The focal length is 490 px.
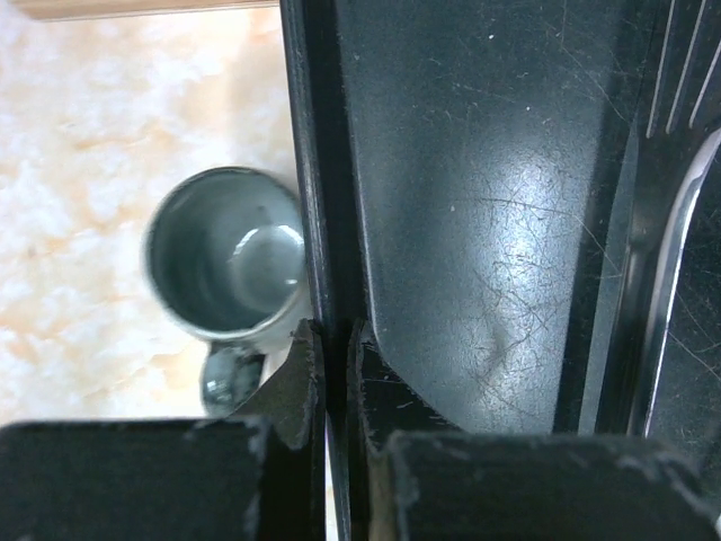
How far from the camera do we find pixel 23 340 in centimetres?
31.5

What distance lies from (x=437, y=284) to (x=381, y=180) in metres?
0.04

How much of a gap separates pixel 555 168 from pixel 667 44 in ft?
0.21

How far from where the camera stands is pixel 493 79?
0.19 meters

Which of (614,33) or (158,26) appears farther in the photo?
(158,26)

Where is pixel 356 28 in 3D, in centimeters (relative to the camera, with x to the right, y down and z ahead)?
(-0.2, -8.8, 17.7)

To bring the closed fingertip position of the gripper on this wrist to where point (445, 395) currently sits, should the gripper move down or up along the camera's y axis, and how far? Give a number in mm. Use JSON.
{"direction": "down", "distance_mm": 28}

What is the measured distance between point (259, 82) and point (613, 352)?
0.26 meters

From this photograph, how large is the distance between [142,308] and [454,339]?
0.710 ft

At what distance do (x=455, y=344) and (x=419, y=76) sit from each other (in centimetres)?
10.2

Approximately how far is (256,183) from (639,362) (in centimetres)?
18.2

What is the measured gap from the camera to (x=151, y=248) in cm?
22.2

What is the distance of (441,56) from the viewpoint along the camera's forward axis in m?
0.19

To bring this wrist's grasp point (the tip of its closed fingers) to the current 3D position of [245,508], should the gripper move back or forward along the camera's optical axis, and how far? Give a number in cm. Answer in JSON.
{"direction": "back", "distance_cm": 11.7}

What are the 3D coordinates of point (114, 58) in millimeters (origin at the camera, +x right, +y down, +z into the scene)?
(-173, -149, 332)

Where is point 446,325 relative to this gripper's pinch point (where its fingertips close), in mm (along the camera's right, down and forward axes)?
(38, 1, 36)

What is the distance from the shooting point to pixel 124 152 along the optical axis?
0.32 metres

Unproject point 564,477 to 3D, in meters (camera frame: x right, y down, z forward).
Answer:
(0.013, 0.014, 0.032)

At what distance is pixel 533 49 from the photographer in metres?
0.19

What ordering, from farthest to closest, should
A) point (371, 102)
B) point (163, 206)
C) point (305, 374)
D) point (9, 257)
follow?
1. point (9, 257)
2. point (163, 206)
3. point (371, 102)
4. point (305, 374)

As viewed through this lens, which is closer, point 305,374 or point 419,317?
point 305,374

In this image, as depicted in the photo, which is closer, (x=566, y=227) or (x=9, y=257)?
(x=566, y=227)

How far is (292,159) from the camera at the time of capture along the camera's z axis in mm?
312

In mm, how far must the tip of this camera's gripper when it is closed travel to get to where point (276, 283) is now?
159

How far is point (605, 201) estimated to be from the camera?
19.7 cm

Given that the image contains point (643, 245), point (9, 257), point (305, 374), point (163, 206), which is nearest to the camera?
point (305, 374)

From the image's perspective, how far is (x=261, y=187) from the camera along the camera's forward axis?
230mm
